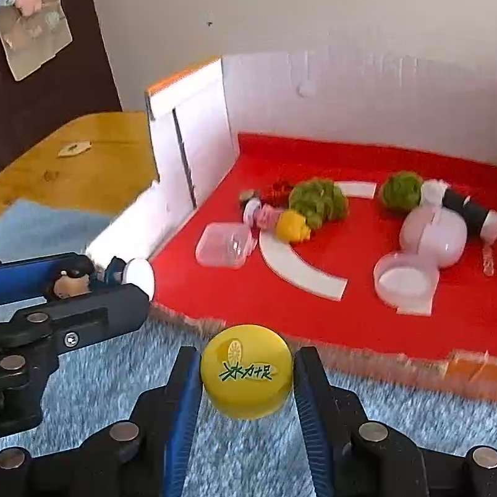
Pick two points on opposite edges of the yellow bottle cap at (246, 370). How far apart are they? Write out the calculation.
True span ≈ 2.9 cm
Edges: (246, 324), (246, 420)
Apparent span = 420 - 324 = 96 px
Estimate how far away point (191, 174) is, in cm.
27.1
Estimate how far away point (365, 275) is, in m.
0.212
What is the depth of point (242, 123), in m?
0.303
